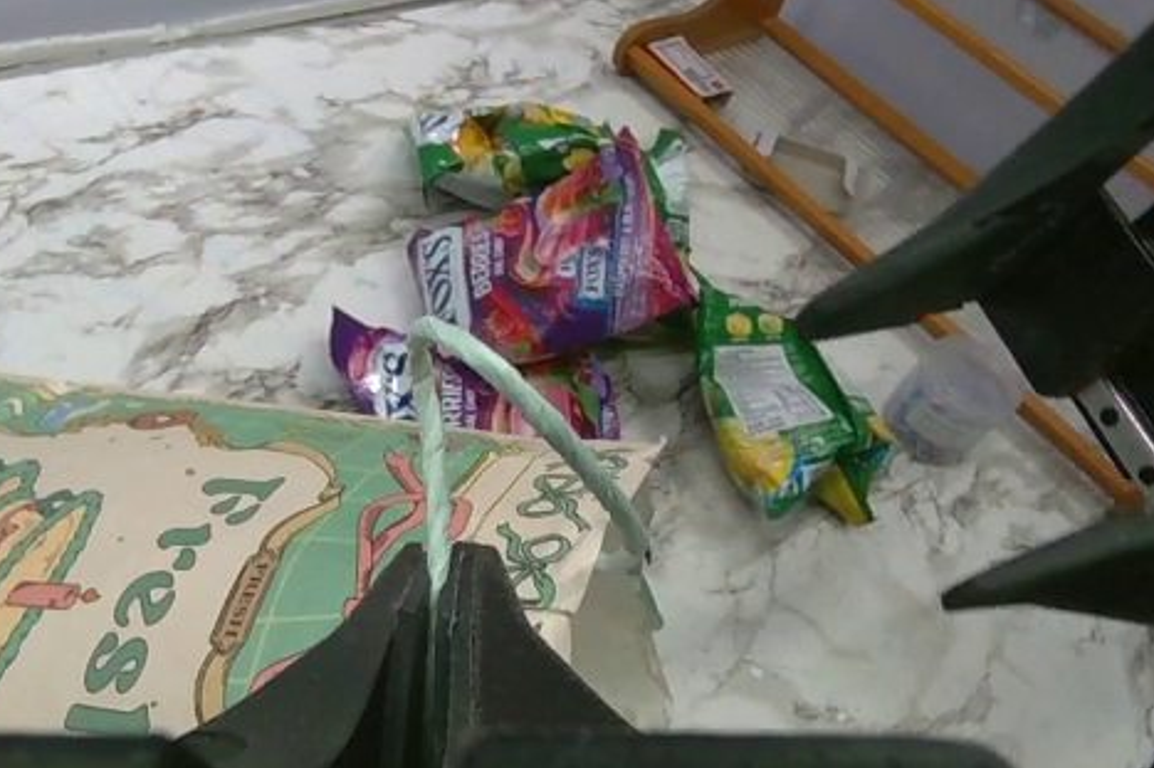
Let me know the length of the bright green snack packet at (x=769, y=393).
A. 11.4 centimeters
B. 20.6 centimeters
A. 11.4 centimeters
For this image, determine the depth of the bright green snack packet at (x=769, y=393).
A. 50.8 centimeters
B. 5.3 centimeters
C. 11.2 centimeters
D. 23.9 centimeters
A. 50.8 centimeters
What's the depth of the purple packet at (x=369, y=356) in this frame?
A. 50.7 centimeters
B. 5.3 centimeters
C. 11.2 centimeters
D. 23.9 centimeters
A. 50.7 centimeters
